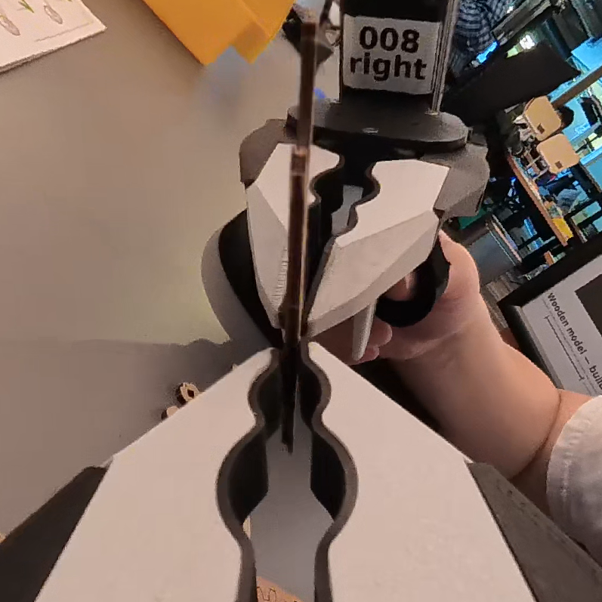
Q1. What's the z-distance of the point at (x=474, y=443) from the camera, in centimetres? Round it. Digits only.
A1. 39

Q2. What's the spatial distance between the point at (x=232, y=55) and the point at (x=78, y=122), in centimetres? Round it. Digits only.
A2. 29

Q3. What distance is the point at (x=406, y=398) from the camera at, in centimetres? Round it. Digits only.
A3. 38

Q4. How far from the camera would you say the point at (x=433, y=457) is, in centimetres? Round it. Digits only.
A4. 9

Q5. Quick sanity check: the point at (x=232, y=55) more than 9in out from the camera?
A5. Yes

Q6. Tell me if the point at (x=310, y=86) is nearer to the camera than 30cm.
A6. Yes

